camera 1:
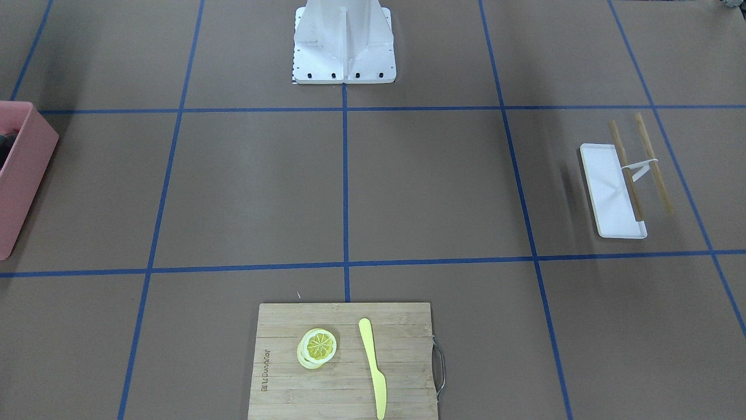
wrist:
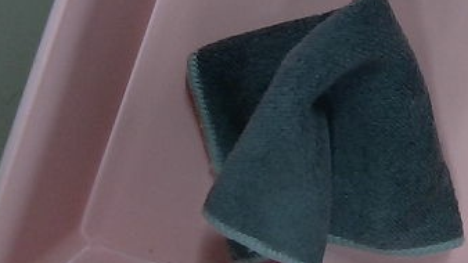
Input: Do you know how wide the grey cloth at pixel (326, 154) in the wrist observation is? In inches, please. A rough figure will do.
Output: 4 inches wide.
